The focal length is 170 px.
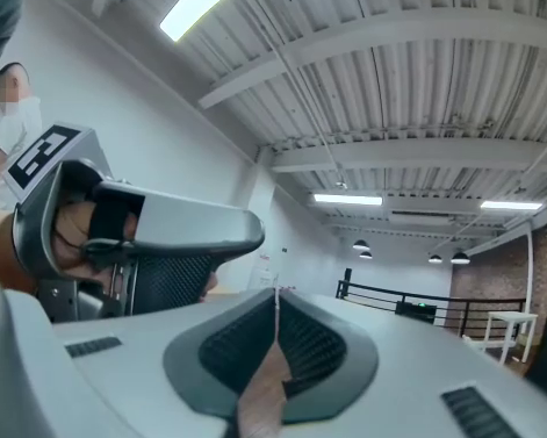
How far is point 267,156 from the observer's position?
301.1cm

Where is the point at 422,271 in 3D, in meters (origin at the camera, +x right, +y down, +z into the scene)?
(5.474, 2.090, 5.287)

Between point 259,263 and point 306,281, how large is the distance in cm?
271.7

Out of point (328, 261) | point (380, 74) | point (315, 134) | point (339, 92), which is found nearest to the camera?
point (380, 74)

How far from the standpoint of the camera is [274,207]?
12.448ft

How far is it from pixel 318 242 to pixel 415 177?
3.723 metres

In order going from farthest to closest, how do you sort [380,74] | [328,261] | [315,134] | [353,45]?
[328,261] → [315,134] → [380,74] → [353,45]

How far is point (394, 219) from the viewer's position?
389.2 cm

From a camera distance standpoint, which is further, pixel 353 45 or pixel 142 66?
pixel 142 66

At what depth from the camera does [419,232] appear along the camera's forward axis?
4483 millimetres

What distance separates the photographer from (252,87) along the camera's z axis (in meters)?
1.834

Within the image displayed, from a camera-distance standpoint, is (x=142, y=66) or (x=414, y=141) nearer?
(x=142, y=66)

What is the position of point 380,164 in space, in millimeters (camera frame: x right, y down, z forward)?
(1463, -717, 2081)

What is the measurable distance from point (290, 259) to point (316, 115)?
11.564 ft

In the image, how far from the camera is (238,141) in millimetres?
2633

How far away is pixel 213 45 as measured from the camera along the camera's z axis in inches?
52.37

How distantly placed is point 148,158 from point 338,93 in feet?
7.777

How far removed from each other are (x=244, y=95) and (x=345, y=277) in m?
5.043

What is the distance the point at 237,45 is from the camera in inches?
51.55

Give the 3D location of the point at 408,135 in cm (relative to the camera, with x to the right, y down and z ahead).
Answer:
(180.2, -106.7, 180.8)

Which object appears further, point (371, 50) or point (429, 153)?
point (429, 153)

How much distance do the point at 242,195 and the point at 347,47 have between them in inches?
97.99

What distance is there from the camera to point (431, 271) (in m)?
5.147
